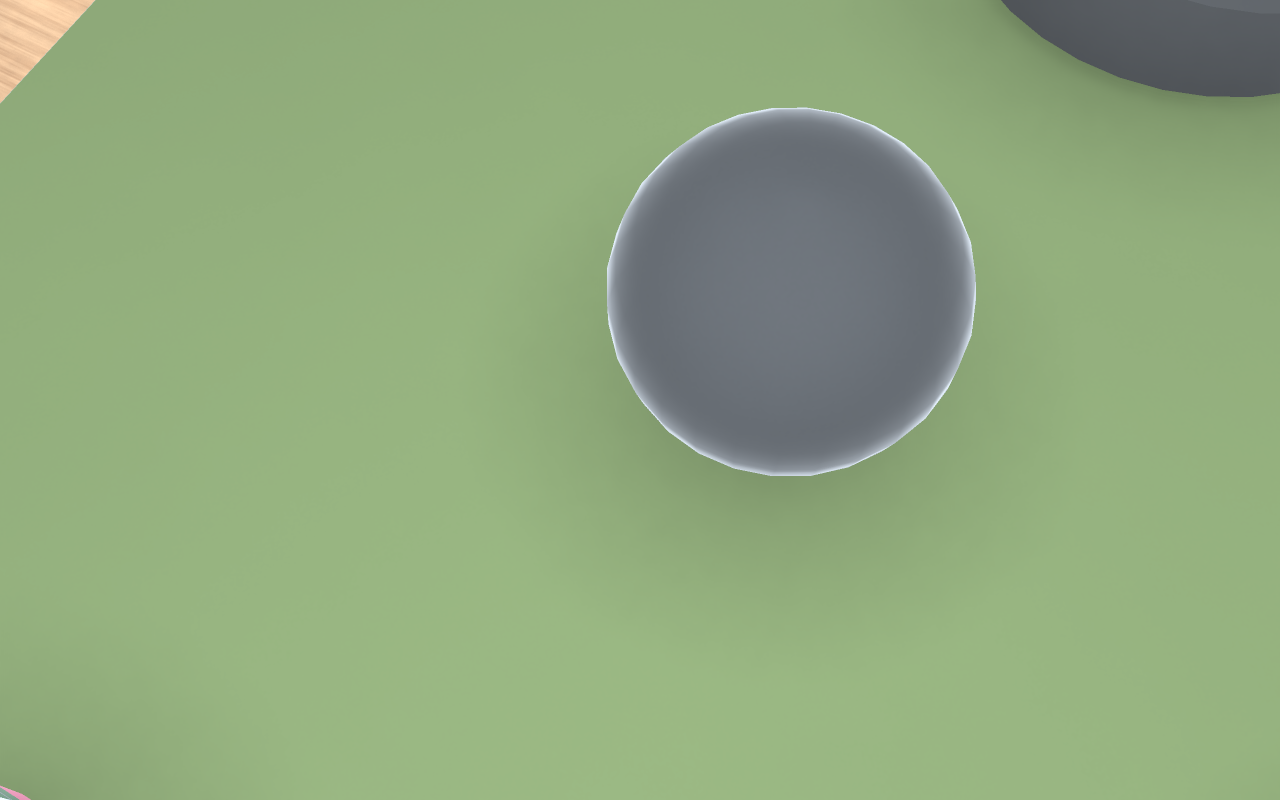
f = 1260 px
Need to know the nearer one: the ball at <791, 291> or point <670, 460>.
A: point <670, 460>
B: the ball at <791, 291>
B
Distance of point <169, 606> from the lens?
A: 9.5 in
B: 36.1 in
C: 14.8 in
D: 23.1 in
A
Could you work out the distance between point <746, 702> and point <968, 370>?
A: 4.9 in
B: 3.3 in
B
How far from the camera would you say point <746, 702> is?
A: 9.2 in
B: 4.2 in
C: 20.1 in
A
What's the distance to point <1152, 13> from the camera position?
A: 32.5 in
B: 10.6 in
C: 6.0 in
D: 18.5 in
B
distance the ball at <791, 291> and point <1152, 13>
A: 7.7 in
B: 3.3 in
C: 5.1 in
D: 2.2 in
C
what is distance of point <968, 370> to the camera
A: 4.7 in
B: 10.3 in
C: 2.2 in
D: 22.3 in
B
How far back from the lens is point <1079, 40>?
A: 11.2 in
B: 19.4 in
A
